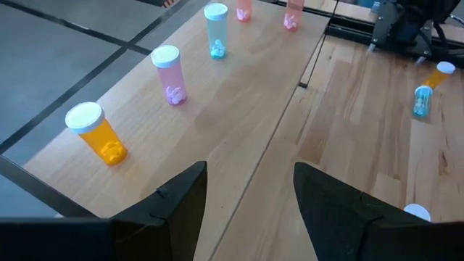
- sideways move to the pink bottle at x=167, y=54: 7cm left
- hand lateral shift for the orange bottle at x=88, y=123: 12cm left
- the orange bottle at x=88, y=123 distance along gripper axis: 7cm
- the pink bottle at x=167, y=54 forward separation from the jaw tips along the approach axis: 13cm
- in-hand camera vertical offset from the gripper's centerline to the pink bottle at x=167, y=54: 5cm up
